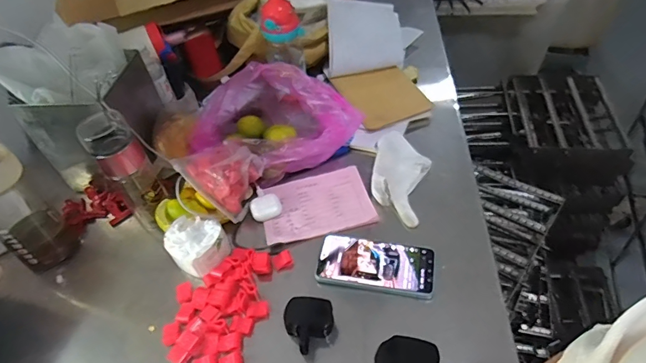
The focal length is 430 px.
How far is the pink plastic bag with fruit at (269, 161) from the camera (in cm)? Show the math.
Edge pixels: (202, 194), (318, 78)
Real size across the line of sight ≈ 28.2 cm
Size in pixels = √((318 - 202)² + (194 - 78)²) = 164 px
Distance from the camera = focal length × real size / size in pixels = 430 × 28.2 / 164 = 73.9 cm
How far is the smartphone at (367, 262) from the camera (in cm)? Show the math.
Edge pixels: (318, 256), (433, 274)
Real size across the line of sight ≈ 16.3 cm
Size in pixels = √((433 - 318)² + (274 - 256)²) = 116 px
Distance from the camera = focal length × real size / size in pixels = 430 × 16.3 / 116 = 60.4 cm
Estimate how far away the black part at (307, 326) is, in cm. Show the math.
Edge pixels: (305, 296), (305, 355)
Real size across the line of sight ≈ 7.6 cm
Size in pixels = 355 - 296 = 59 px
Distance from the camera = focal length × real size / size in pixels = 430 × 7.6 / 59 = 55.4 cm
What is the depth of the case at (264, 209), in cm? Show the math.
Edge pixels: (251, 213), (281, 202)
Real size across the line of sight ≈ 5.2 cm
Size in pixels = √((281 - 251)² + (213 - 202)²) = 32 px
Distance from the camera = focal length × real size / size in pixels = 430 × 5.2 / 32 = 69.9 cm
